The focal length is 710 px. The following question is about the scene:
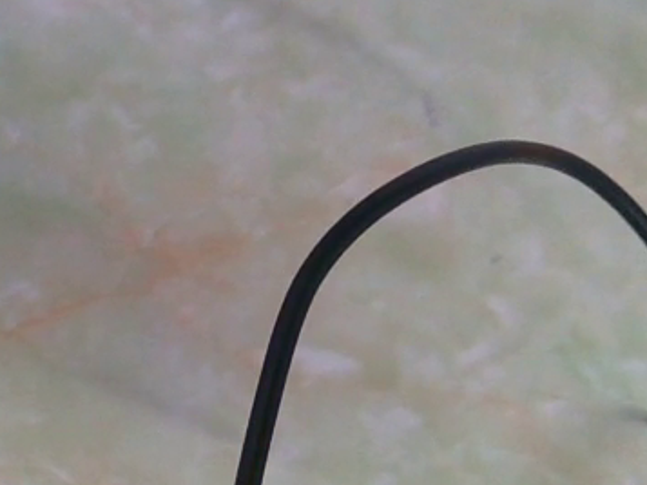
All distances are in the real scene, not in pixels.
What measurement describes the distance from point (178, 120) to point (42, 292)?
0.203ft

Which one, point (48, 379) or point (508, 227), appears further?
point (508, 227)

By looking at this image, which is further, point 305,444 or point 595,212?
point 595,212

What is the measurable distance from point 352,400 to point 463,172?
8.0 cm

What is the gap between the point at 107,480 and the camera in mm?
173

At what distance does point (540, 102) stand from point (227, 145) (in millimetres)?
108

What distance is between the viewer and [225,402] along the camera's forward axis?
0.618 ft

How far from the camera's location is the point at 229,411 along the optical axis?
7.41 inches

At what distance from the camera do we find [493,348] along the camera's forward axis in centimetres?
22.2

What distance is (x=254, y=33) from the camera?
0.217 metres

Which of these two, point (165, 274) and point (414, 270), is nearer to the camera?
point (165, 274)

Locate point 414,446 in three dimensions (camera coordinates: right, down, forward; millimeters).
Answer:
(26, 59, 205)

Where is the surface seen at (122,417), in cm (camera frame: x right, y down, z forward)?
(-5.2, 4.5, 17.8)

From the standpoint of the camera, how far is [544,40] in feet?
0.835

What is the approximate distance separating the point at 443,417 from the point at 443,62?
0.111 metres

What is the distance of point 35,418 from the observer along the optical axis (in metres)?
0.170

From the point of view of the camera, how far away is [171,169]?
19.8cm
